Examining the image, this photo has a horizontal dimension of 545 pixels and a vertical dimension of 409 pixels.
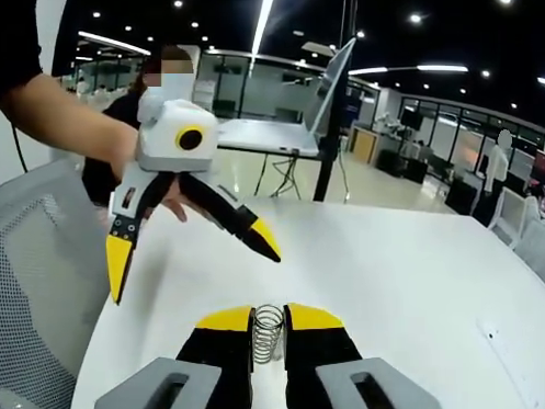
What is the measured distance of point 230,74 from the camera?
5.013 m

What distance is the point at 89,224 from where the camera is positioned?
0.238 metres

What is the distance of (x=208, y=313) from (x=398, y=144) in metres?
5.425

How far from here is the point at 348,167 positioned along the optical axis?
4405 mm

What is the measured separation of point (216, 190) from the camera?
23.6cm

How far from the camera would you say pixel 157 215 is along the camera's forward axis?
16.81 inches

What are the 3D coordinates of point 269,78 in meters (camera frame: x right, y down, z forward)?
(-0.050, -3.072, 5.070)

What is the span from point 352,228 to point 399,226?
170mm

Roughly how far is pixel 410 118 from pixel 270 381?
5.151 m

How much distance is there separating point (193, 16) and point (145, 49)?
167.7cm

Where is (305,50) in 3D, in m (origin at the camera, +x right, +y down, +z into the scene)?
(0.859, -3.789, 4.801)

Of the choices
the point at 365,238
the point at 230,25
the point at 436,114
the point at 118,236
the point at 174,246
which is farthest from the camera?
the point at 436,114

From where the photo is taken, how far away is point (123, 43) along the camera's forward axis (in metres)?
3.848

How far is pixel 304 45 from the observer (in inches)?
174.29

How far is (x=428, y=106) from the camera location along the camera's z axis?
4.753 meters

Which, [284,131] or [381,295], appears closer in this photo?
[381,295]

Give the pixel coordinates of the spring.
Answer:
(269,333)

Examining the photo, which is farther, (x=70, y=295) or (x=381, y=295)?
(x=381, y=295)
